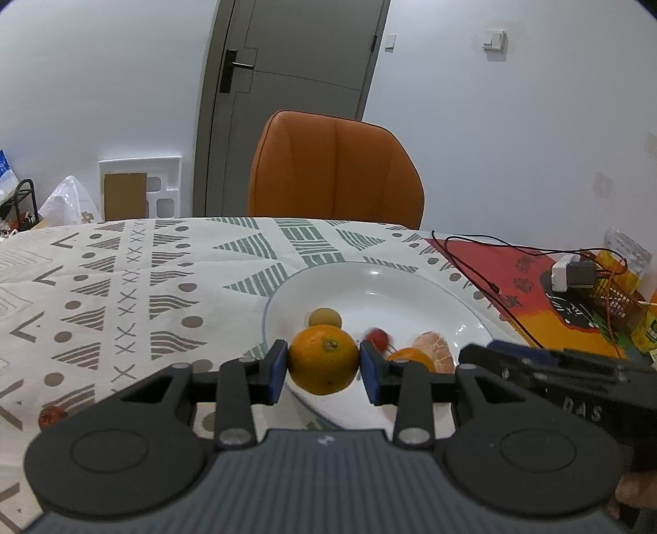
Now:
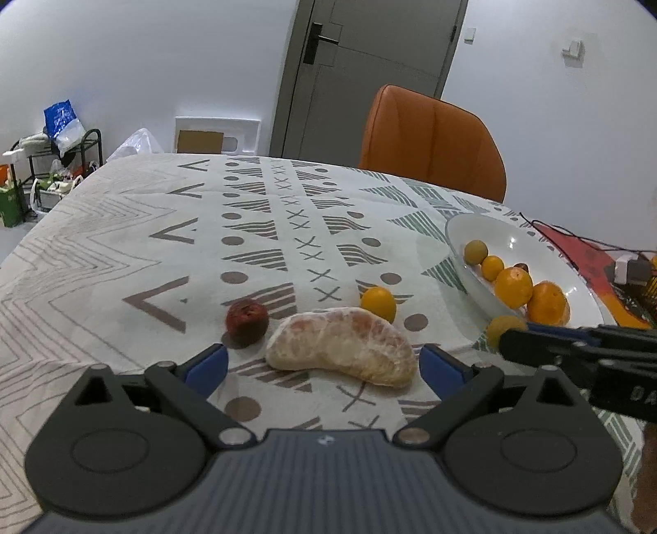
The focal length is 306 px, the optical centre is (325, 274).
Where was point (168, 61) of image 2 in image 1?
[90, 104]
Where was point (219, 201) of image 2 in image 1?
[68, 288]
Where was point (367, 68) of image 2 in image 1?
[285, 90]
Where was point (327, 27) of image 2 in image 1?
[242, 52]
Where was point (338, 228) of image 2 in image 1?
[158, 311]
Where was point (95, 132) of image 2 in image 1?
[27, 183]
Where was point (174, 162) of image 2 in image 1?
[50, 240]
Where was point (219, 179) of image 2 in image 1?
[78, 258]
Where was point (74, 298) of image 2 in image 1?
out of view
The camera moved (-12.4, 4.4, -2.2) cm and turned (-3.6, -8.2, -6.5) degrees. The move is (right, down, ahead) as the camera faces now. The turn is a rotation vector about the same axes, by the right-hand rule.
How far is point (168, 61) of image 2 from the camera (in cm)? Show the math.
In image 1: (90, 104)
Lens distortion: too large to triangulate
Depth ≈ 110.9 cm
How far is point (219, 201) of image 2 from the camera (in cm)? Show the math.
In image 1: (68, 288)
Lens distortion: too large to triangulate
Depth ≈ 29.1 cm
